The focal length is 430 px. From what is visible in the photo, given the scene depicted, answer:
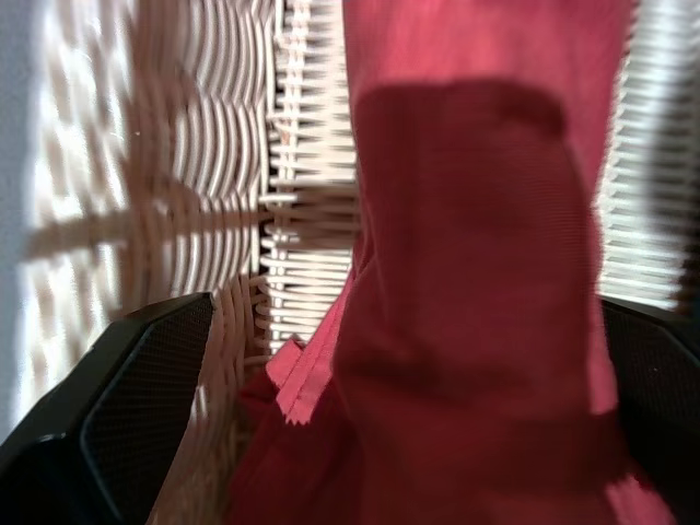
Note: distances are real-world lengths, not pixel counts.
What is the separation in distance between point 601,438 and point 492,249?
4.3 cm

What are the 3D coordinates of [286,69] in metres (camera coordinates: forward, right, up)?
(0.132, -0.020, 0.062)

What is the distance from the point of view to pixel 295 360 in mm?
138

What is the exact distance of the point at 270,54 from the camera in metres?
0.13

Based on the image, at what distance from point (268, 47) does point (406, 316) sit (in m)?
0.09

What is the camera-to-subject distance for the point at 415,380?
0.09 metres

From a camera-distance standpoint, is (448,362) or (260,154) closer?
(448,362)

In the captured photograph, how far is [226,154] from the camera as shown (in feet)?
0.38

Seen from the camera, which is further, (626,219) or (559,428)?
(626,219)

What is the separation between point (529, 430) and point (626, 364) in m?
0.03

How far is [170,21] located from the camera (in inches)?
3.67

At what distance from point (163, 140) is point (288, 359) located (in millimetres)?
76

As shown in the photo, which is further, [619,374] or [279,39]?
[279,39]

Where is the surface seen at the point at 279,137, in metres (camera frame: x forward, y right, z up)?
(0.133, -0.022, 0.041)

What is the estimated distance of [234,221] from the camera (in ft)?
0.41

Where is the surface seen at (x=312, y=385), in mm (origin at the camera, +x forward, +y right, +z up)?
(131, -11, -36)

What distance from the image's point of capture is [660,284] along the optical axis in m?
0.14

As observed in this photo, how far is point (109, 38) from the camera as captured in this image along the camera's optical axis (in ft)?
0.27

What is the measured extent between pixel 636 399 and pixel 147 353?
0.10 metres

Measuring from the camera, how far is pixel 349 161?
0.14 metres

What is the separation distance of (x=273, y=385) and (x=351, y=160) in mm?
76
